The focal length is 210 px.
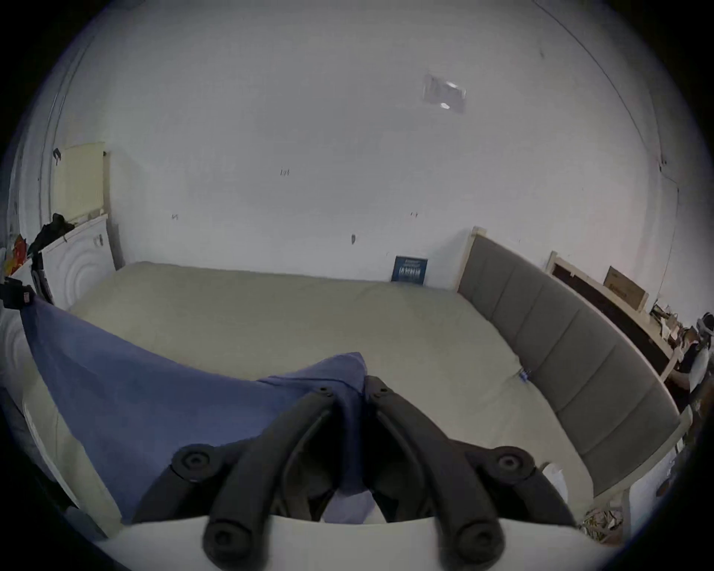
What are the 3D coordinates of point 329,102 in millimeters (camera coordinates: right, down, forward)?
(-118, -791, 680)

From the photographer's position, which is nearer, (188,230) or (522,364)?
(522,364)

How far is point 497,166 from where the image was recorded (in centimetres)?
83.9

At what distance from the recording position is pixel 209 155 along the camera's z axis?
0.71 meters

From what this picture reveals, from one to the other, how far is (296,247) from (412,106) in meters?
0.87

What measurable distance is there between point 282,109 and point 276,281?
785mm

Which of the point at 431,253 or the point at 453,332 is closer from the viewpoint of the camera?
the point at 453,332

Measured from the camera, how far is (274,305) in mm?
734

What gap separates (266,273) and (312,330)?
1.633 ft

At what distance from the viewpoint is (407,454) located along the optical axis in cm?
5.1

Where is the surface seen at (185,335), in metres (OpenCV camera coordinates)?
(-0.536, 0.155, 0.507)

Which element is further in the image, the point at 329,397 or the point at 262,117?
the point at 262,117

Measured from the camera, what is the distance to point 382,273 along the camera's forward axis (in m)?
1.08

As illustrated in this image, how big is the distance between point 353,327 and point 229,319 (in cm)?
42.4

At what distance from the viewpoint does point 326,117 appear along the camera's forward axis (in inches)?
28.09

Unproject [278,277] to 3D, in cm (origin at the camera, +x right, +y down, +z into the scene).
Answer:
(-36.8, -3.8, 94.5)

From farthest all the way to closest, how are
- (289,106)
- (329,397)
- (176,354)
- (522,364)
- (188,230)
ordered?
1. (188,230)
2. (289,106)
3. (522,364)
4. (176,354)
5. (329,397)

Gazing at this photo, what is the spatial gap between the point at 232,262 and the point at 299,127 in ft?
2.40

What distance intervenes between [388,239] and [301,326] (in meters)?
0.59

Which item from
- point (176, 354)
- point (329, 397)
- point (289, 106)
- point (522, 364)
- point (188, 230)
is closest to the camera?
point (329, 397)

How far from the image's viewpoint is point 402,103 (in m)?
0.70

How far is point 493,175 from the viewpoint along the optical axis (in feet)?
2.83

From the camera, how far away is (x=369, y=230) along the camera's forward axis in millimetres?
972
